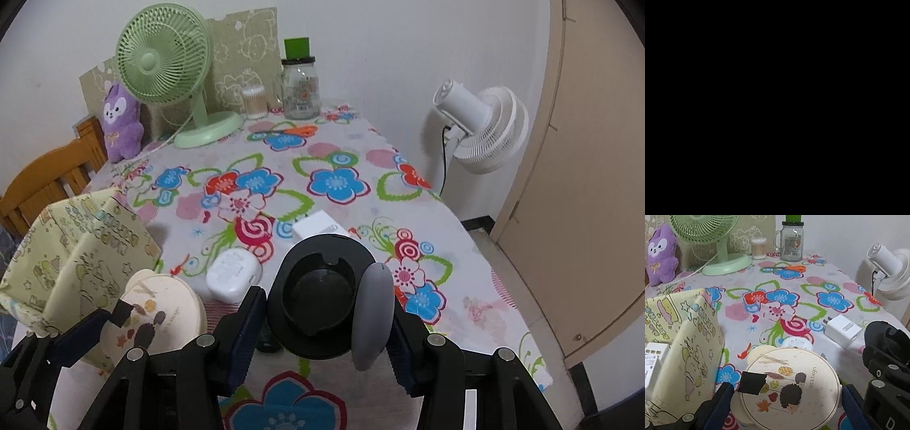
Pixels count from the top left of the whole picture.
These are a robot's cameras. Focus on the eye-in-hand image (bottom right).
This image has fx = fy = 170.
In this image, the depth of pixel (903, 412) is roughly 0.04 metres.
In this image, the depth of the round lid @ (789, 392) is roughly 0.11 metres.
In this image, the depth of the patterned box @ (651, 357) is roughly 0.15 metres.
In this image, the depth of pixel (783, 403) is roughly 0.10 metres.
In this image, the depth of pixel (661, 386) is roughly 0.09 metres.
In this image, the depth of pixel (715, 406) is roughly 0.08 metres.
